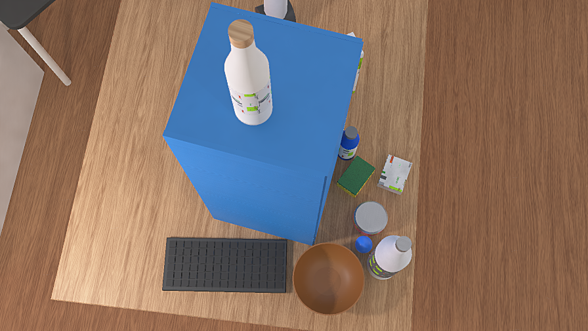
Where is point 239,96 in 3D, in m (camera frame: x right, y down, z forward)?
(-0.076, -0.095, 0.802)

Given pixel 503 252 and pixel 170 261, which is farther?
pixel 503 252

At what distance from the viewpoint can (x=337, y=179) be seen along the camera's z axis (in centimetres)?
149.9

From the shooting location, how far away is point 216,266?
1414 mm

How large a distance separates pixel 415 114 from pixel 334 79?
68.5 cm

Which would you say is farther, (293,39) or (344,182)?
(344,182)

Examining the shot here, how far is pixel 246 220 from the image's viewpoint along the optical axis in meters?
1.37

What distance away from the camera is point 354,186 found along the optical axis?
1.46m

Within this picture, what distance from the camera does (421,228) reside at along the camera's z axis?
2.15 meters

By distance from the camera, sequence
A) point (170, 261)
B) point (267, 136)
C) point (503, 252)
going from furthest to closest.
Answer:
point (503, 252)
point (170, 261)
point (267, 136)

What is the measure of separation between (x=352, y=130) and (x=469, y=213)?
98.2 centimetres

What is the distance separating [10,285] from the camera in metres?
2.09

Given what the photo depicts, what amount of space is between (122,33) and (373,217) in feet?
2.84

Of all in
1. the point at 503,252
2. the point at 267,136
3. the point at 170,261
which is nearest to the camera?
the point at 267,136

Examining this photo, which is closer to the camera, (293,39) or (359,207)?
(293,39)

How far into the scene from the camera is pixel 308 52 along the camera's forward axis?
935 millimetres

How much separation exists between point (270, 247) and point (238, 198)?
0.30 meters

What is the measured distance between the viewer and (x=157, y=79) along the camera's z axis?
158.4cm

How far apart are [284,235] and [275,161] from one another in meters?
0.57

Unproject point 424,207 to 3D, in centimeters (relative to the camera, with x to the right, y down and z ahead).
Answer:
(49.4, 15.7, 218.0)

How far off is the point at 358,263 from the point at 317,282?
0.386 ft

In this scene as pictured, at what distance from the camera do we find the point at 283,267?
141.7 cm

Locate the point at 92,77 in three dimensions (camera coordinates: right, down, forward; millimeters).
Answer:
(-818, -355, 2341)
